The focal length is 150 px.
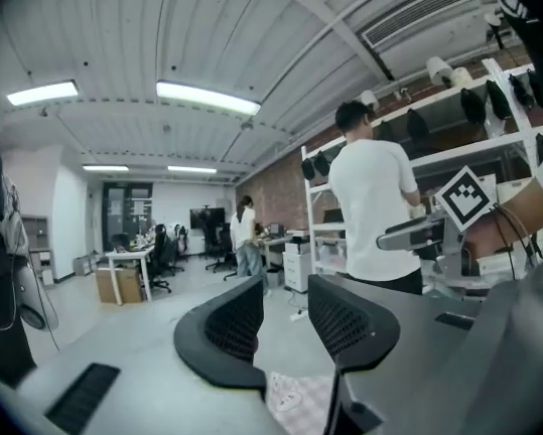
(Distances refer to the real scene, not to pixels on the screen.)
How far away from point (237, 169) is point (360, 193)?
13.396 ft

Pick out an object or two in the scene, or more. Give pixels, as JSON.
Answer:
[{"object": "tablecloth", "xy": [298, 403]}]

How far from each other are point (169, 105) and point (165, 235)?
6.845 feet

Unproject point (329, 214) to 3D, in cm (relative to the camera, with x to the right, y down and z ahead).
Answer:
(71.8, -2.4, 179.7)

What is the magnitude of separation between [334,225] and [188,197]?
15.301 feet

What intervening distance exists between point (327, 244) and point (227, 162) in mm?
3681

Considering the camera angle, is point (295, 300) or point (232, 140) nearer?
point (295, 300)

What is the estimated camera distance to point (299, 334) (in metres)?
1.27

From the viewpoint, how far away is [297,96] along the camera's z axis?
1.80 metres

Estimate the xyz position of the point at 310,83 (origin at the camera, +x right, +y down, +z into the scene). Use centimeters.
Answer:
(50.4, -177.6, 153.3)

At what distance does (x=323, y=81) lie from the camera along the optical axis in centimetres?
147.8

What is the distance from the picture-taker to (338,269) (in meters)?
1.38

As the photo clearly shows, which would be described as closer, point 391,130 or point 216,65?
point 391,130

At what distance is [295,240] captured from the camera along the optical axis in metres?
2.44

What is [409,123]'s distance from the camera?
688mm

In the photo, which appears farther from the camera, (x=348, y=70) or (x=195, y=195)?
(x=195, y=195)

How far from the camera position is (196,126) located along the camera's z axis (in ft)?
7.65

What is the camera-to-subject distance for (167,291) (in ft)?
7.33
